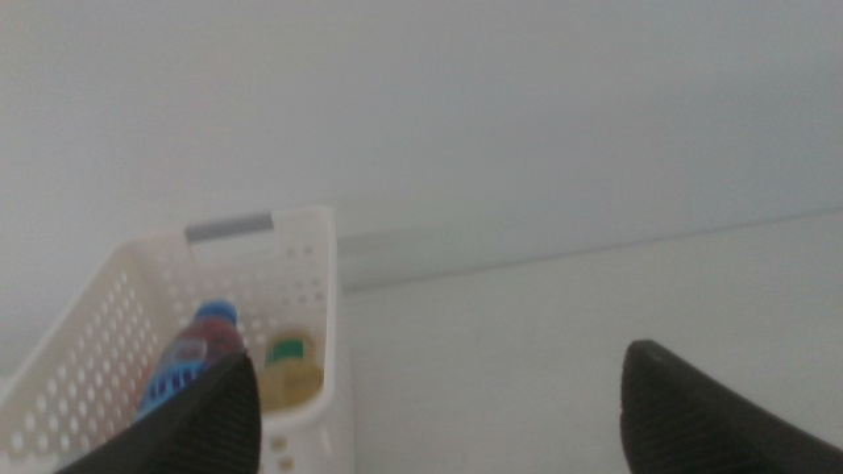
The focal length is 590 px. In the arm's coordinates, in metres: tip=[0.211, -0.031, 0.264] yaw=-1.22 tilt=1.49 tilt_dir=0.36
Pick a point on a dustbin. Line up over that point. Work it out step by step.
Dustbin: pixel (310, 285)
Where the gripper would land: below the picture
Error right in the picture ≈ -0.123 m
Error up in the picture ≈ 0.366 m
Picture right, in the arm's axes = (cos(yaw), sin(yaw)) = (cos(-1.22), sin(-1.22)) = (0.344, -0.939)
Picture up, in the arm's axes = (-sin(yaw), cos(yaw)) = (0.939, 0.344)
Move = error right · picture right + error up · picture up = -0.123 · (0.344, -0.939) + 0.366 · (0.939, 0.344) = (0.301, 0.241) m
Goal = tip + move = (0.211, -0.031) + (0.301, 0.241) = (0.512, 0.210) m
Length of the move = √(0.301² + 0.241²) = 0.386 m
Lined up before the move (within 0.02 m)? 0.386 ≥ 0.02, so no
